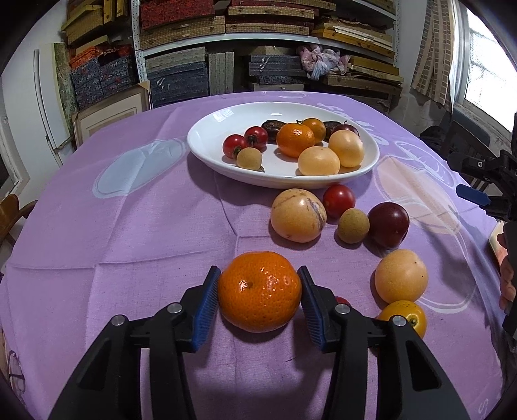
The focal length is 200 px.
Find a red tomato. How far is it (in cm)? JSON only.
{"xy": [234, 143], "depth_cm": 21.3}
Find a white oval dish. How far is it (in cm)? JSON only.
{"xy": [205, 137], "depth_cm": 25.0}
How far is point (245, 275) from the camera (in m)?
0.101
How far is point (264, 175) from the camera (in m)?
0.161
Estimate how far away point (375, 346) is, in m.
0.060
